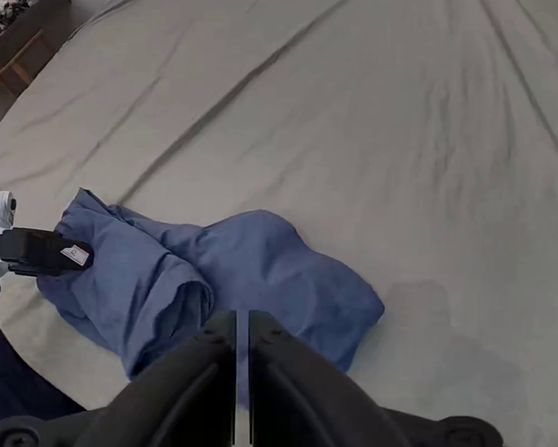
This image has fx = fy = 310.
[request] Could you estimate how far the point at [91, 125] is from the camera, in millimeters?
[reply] 532 mm
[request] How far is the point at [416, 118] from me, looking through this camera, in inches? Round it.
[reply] 13 in
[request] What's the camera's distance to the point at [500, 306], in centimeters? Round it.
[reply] 22 cm
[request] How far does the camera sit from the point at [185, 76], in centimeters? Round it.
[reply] 51 cm
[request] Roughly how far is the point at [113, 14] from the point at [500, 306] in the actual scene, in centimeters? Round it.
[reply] 148 cm
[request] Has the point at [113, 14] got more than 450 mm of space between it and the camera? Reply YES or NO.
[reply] YES
